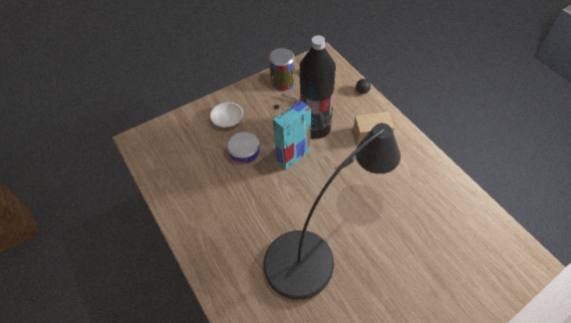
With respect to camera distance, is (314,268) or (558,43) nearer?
(314,268)

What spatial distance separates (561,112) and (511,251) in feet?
4.56

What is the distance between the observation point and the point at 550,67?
211.8 cm

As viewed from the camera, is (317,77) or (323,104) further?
(323,104)

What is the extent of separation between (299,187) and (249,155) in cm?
15.6

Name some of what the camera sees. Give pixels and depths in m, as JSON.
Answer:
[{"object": "can", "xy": [243, 148], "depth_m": 1.108}, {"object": "bowl", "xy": [226, 115], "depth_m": 1.215}, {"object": "bottle", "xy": [318, 87], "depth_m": 0.990}, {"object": "box", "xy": [292, 134], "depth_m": 1.008}]

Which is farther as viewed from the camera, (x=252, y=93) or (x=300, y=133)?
(x=252, y=93)

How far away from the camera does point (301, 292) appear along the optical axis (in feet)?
2.97

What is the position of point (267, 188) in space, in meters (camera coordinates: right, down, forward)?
(-0.044, 0.069, 1.075)

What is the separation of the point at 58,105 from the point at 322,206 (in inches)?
63.52

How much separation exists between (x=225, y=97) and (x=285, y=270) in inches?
22.42

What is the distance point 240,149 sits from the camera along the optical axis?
3.629 feet

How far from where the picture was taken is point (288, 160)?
107.9cm

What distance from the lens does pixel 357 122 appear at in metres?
1.12

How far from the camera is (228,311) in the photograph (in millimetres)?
911

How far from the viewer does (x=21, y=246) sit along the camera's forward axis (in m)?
1.69

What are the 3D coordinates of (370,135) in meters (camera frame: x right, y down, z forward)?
(0.175, -0.054, 0.848)

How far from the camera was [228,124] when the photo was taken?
119.6cm
